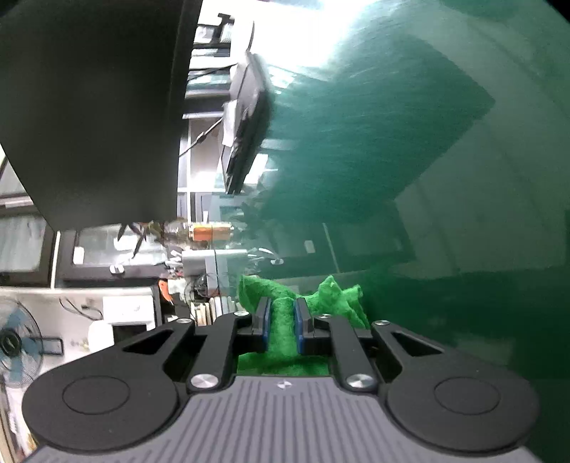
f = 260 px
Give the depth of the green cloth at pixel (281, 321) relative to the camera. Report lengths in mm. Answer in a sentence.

The green cloth at pixel (281, 321) is at a depth of 127 millimetres.

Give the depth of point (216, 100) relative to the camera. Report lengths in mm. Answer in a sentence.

Point (216, 100) is at a depth of 414 millimetres.

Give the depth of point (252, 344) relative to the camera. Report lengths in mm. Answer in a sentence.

Point (252, 344) is at a depth of 91 millimetres.

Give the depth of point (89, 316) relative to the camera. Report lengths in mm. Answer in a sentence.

Point (89, 316) is at a depth of 1078 millimetres.

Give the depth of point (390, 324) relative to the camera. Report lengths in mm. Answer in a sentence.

Point (390, 324) is at a depth of 85 millimetres.

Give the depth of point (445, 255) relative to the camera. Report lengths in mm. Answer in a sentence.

Point (445, 255) is at a depth of 102 millimetres.

